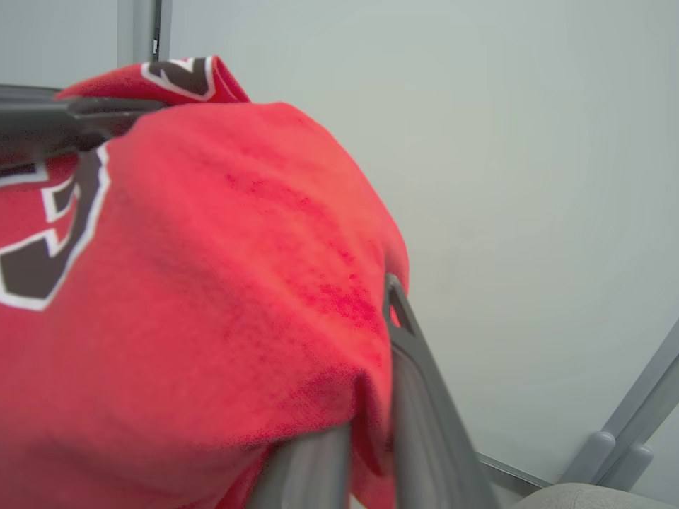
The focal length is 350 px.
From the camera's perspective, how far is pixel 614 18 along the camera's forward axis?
1.326 ft

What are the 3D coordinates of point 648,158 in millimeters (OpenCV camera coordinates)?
(426, -133, 439)

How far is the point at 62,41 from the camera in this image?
55.8 cm

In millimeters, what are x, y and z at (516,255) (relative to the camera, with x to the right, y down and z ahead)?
(286, 2, 541)

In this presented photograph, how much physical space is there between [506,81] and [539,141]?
0.323 ft

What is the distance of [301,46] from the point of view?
0.557 meters

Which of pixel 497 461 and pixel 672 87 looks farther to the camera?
pixel 497 461

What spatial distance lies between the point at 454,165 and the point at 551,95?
16.0cm

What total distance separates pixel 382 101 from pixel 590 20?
292 millimetres

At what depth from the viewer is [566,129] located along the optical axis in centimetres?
46.4

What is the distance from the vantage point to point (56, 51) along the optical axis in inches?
22.51

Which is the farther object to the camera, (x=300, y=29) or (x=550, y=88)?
(x=300, y=29)

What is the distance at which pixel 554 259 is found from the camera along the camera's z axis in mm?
522

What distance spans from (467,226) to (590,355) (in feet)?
0.973

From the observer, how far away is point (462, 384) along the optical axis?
0.638 metres

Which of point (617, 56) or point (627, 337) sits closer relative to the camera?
point (617, 56)

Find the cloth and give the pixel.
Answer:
(189,297)

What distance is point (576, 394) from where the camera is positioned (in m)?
0.565
